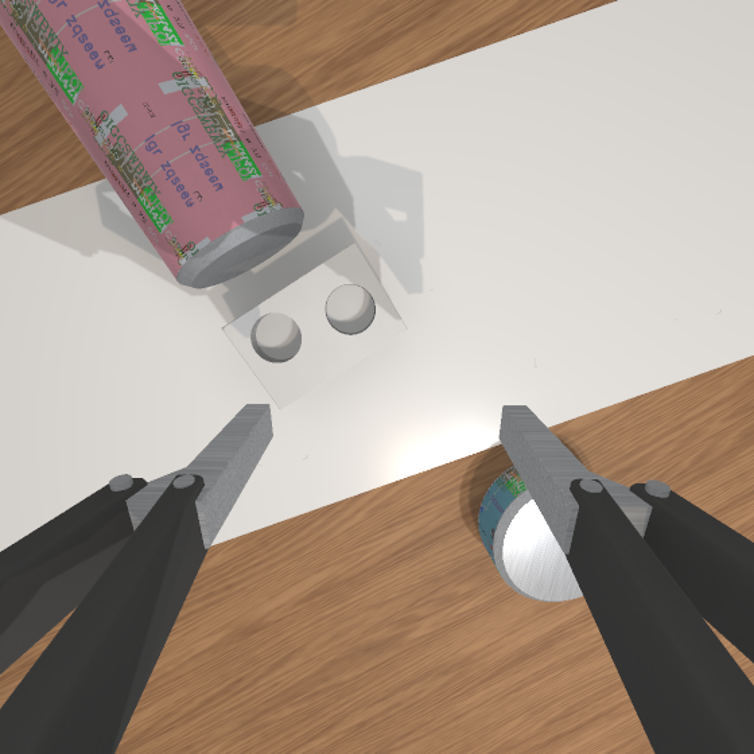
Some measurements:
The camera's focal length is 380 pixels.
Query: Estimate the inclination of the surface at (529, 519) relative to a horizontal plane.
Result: approx. 0 degrees
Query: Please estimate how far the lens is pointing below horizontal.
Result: approx. 77 degrees
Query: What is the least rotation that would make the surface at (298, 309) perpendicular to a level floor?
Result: approx. 90 degrees
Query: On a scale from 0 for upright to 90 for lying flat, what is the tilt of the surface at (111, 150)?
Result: approx. 56 degrees
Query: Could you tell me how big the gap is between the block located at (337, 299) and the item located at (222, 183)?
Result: approx. 1.9 cm
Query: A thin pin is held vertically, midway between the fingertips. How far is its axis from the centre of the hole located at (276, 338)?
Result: approx. 5.5 cm
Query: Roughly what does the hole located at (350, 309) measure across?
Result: approx. 2.5 cm
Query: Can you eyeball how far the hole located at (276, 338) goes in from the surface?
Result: approx. 1.2 cm
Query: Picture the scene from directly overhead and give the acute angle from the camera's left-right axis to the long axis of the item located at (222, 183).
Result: approx. 60 degrees
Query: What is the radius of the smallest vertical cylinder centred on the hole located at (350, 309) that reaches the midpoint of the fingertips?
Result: approx. 4.0 cm
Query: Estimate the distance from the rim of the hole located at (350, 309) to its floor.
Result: approx. 1.1 cm
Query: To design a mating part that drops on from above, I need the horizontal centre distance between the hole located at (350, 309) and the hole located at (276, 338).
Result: approx. 4.0 cm
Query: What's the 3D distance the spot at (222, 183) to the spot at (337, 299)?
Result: approx. 7.5 cm
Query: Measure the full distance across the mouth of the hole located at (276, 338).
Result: approx. 2.5 cm
